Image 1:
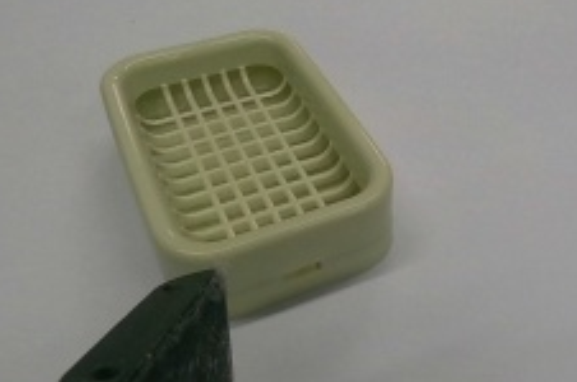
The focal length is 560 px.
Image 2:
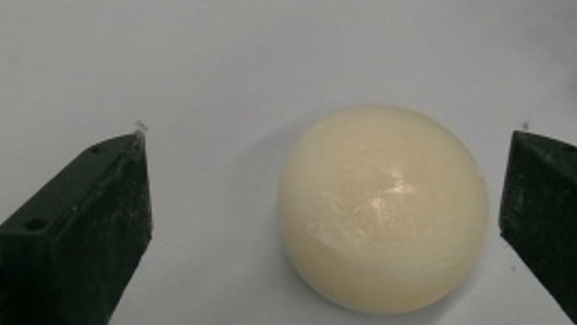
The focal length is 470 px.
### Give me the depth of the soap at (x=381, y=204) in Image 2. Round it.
14 cm

